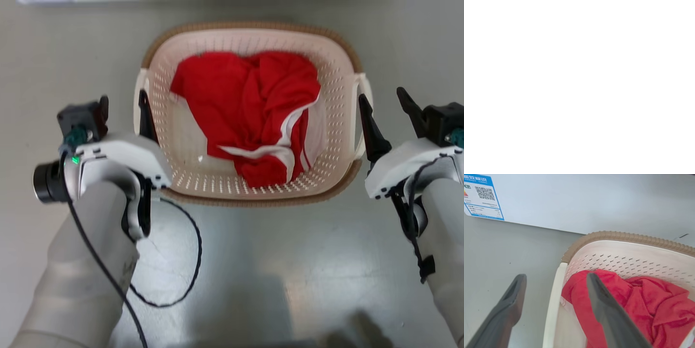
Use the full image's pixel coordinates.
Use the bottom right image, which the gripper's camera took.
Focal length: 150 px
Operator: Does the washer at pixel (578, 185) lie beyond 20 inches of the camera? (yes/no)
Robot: No
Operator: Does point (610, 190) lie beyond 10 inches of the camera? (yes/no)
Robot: No
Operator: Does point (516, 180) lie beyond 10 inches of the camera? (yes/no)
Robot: No
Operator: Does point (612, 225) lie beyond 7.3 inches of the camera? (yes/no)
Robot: Yes
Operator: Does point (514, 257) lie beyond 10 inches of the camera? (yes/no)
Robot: Yes
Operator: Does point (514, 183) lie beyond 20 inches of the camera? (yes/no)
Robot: No
